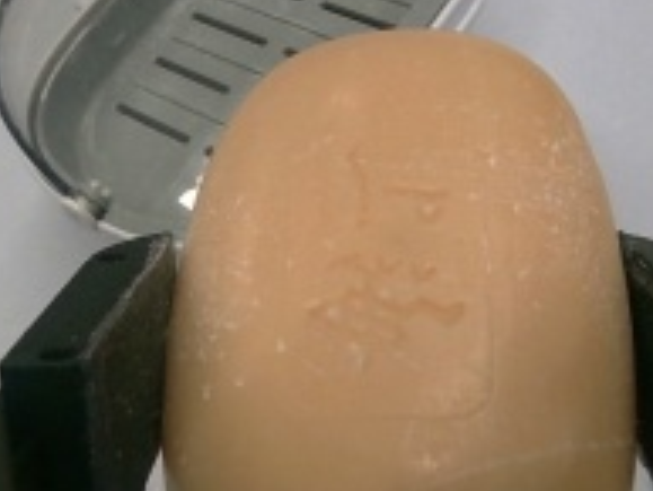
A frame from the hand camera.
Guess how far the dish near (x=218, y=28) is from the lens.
I'd estimate 8 inches.
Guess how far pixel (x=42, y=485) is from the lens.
I'd estimate 3 inches.
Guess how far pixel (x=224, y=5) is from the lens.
I'd estimate 8 inches.
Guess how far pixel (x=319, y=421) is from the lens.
I'd estimate 3 inches.
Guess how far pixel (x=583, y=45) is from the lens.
I'd estimate 9 inches.
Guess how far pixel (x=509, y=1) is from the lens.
I'd estimate 9 inches.
